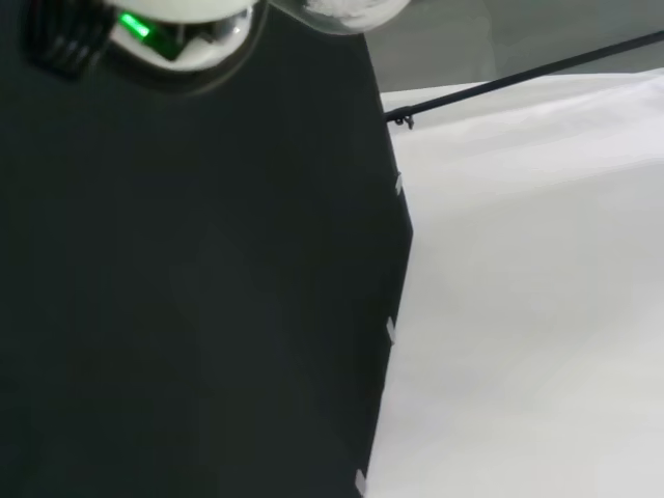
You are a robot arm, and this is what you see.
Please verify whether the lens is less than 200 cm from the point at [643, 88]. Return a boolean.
true
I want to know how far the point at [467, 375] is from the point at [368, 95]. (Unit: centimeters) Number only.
43.1
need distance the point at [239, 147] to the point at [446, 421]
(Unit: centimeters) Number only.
49.4
